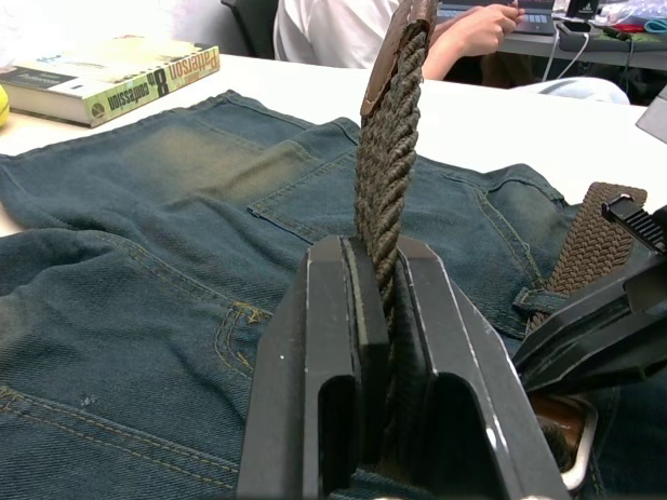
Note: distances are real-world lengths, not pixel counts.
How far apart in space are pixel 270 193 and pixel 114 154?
0.177 m

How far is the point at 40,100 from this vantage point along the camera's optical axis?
18.35 inches

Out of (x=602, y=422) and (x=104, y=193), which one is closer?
(x=602, y=422)

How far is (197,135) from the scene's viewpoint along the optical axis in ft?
1.450

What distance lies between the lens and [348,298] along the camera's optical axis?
6.9 cm

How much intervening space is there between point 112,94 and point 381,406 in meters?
0.528

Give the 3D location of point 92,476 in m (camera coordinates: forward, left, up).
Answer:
(0.170, 0.098, -0.092)

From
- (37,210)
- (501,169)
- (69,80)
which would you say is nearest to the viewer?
(37,210)

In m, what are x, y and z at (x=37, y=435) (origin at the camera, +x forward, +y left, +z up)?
(0.181, 0.128, -0.080)

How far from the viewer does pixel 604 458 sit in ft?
0.574

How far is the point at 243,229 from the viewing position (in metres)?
0.303

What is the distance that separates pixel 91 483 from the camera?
6.64 inches

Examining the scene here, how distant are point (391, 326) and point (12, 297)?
9.59 inches

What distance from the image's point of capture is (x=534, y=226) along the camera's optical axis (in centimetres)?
29.2

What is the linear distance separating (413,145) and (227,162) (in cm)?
34.3

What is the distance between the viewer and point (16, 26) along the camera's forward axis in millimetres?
524

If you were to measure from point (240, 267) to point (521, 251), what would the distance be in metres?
0.184

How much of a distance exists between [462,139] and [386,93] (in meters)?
0.402

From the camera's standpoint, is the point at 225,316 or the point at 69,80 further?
the point at 69,80

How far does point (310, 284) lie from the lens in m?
0.069

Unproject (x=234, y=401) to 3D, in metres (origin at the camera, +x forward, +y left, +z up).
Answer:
(0.196, 0.046, -0.070)

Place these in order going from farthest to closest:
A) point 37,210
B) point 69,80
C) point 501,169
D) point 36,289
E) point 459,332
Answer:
point 69,80, point 501,169, point 37,210, point 36,289, point 459,332

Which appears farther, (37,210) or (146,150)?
(146,150)
